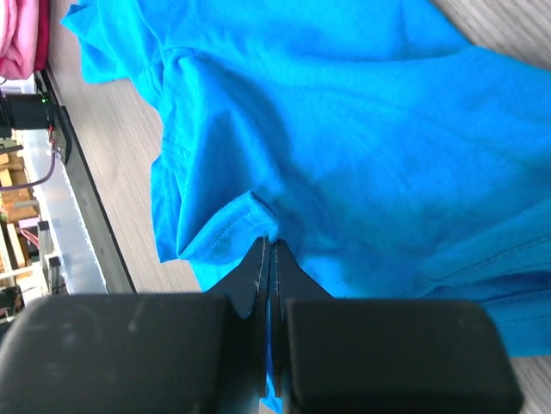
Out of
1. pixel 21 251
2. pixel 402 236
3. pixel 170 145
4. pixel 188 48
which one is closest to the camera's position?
pixel 402 236

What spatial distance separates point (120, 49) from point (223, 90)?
0.15m

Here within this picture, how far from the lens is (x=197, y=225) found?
7.03 inches

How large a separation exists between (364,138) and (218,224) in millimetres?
78

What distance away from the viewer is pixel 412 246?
0.13 metres

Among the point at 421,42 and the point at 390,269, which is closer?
the point at 421,42

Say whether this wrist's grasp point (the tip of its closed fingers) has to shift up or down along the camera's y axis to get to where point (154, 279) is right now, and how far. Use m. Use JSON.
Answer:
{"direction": "down", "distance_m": 0.067}

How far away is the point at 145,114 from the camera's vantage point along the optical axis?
1.050 feet

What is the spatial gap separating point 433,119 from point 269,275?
0.08m

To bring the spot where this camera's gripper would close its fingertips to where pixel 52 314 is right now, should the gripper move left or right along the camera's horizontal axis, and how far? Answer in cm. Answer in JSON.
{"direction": "left", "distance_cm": 2.0}

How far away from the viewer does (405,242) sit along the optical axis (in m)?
0.13

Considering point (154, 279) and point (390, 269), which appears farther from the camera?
point (154, 279)

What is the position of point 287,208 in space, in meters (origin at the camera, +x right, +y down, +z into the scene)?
(0.005, 0.001, 0.159)

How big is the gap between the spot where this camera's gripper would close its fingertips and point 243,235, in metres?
0.02

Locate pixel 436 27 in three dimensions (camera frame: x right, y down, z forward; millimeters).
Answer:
(55, -62, 116)

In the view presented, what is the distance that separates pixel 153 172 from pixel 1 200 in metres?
3.42

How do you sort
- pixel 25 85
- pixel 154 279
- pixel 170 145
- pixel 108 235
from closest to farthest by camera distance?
pixel 170 145, pixel 154 279, pixel 108 235, pixel 25 85

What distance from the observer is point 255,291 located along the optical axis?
8.7 centimetres

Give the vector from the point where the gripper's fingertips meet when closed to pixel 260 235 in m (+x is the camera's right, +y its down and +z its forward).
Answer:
(-0.005, -0.004, 0.009)

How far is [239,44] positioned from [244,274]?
12.7 cm

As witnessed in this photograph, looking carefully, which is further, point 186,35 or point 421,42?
point 186,35

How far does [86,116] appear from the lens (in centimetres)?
47.2

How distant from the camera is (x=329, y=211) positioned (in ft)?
0.51

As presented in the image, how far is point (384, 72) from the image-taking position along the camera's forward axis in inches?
4.74

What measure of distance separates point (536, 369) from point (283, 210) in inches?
4.42

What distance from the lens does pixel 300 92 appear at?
0.511 ft

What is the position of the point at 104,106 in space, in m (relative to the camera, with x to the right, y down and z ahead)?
(-0.208, -0.121, 0.405)
